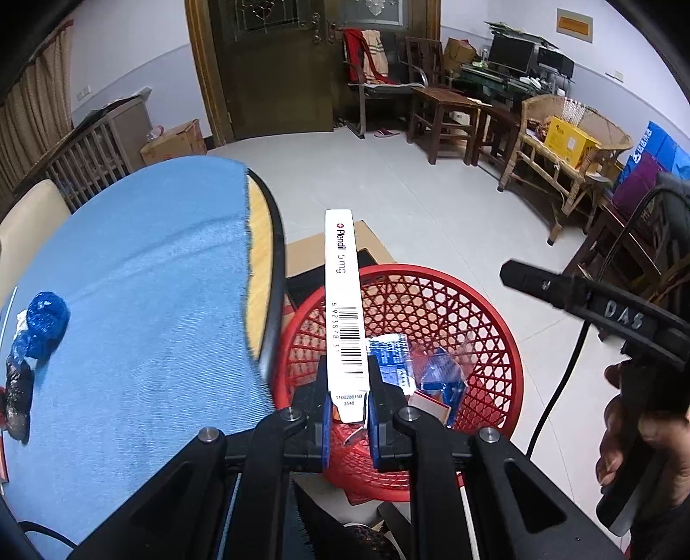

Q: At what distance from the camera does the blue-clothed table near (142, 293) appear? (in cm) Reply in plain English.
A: 23.2 centimetres or so.
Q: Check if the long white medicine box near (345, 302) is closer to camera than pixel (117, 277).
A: yep
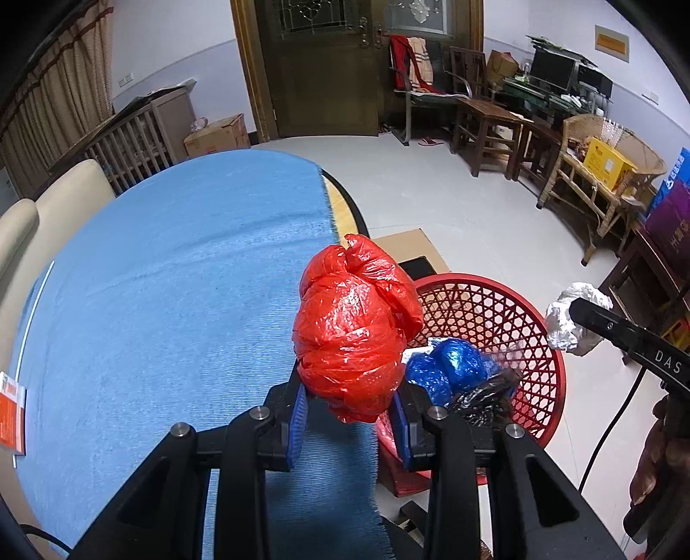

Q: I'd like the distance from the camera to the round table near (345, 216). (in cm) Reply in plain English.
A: It's 32.6 centimetres away.
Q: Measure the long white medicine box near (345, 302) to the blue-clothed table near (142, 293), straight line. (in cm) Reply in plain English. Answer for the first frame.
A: Straight line: 25.3 centimetres.
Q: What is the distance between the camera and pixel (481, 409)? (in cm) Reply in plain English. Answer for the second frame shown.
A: It's 21.2 centimetres away.
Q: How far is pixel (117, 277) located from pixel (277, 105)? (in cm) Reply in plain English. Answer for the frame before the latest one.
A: About 228.7 centimetres apart.
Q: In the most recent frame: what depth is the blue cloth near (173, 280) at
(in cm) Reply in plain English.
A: Approximately 28.4 centimetres.
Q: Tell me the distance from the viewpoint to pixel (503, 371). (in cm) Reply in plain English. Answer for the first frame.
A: 22.4 centimetres.
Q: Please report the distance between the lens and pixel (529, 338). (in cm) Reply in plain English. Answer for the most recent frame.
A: Around 28.0 centimetres.
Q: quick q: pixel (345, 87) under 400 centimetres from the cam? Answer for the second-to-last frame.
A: yep
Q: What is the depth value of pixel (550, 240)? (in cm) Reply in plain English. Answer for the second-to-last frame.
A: Roughly 110.8 centimetres from the viewpoint.
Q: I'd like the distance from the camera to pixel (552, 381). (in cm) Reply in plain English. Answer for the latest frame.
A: The depth is 23.3 centimetres.
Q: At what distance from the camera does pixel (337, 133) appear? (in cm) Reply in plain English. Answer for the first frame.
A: About 195.5 centimetres.
